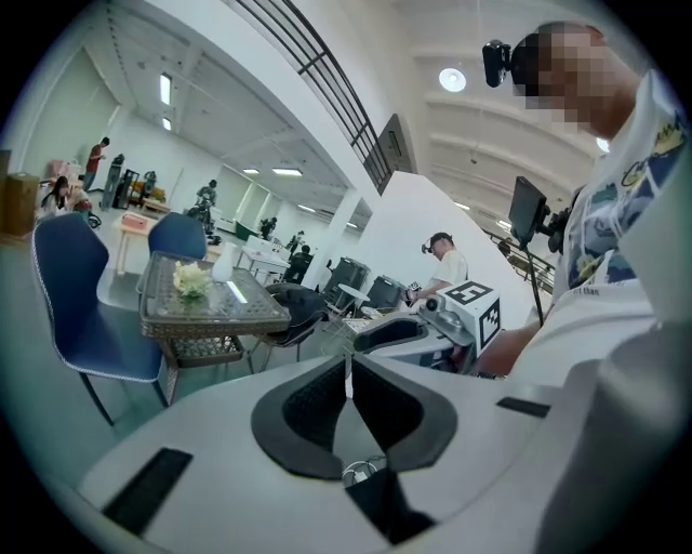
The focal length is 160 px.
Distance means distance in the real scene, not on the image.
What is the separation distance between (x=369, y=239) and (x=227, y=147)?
5.259 m

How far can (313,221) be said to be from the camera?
624.3 cm

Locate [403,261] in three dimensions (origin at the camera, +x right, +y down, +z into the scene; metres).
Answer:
(1.204, -0.323, 3.426)

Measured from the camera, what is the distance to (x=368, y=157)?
313.3cm

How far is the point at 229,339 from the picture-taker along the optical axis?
2.598 feet

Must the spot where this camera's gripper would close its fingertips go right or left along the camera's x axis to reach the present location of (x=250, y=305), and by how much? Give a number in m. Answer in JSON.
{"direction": "left", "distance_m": 0.482}

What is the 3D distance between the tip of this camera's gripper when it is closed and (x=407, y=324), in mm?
132

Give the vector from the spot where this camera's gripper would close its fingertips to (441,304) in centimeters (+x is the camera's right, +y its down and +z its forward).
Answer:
(12.1, -1.4, 9.7)

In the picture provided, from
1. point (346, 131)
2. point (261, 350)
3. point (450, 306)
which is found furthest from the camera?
point (346, 131)

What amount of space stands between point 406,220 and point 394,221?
0.902 ft

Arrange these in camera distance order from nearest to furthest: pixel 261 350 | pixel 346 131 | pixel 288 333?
pixel 288 333 → pixel 261 350 → pixel 346 131

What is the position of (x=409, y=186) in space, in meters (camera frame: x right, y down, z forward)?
(1.481, -2.181, 3.549)

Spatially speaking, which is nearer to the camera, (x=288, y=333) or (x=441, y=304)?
(x=441, y=304)

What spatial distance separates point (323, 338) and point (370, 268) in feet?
6.730

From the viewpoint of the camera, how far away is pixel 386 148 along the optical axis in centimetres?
499.4

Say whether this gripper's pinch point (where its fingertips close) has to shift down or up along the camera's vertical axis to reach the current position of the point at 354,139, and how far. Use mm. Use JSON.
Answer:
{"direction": "up", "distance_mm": 2599}

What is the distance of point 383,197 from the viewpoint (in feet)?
12.464

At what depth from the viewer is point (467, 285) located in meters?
0.213

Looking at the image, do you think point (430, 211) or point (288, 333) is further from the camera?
point (430, 211)

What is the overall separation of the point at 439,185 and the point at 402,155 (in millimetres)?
2196

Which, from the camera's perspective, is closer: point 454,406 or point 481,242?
point 454,406

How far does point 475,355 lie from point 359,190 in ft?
11.540

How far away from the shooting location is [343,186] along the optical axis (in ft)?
12.600

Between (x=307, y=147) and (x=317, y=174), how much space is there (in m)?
1.161

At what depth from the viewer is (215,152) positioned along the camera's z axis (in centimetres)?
405.7

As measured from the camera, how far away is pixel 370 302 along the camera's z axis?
2.881 meters

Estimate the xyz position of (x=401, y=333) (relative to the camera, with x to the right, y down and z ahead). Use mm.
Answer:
(77, 83, 223)
